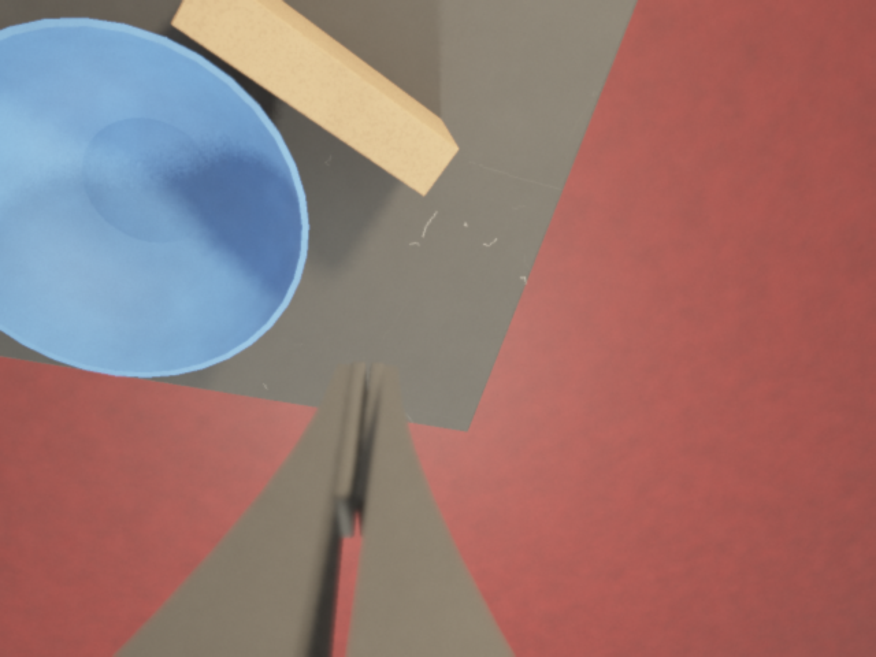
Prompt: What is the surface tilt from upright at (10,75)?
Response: around 31 degrees

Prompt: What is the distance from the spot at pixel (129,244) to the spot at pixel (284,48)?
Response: around 16.4cm

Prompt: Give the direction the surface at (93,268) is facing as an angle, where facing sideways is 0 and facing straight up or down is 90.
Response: around 50 degrees

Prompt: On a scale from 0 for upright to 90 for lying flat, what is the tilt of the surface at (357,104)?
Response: around 90 degrees

